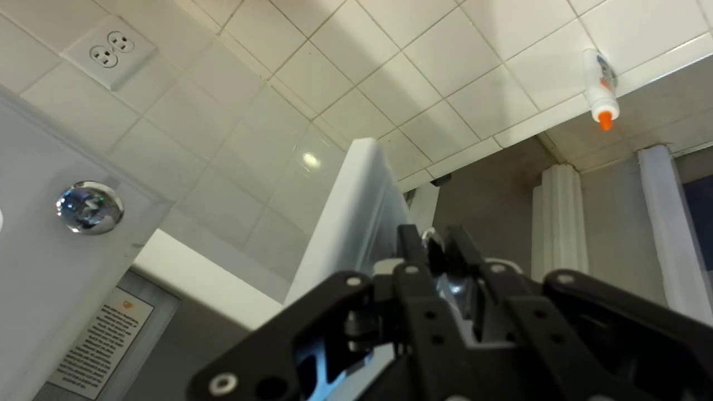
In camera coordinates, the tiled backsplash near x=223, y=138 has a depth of 679 mm.
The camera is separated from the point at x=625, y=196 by 1714 mm.
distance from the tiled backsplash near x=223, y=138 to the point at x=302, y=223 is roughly 197 mm
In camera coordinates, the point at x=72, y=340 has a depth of 217 mm.
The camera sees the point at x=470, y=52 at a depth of 627 mm.
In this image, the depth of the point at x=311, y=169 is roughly 791 mm.
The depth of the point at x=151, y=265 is 329 mm.
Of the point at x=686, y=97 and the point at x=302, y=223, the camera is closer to the point at x=302, y=223.
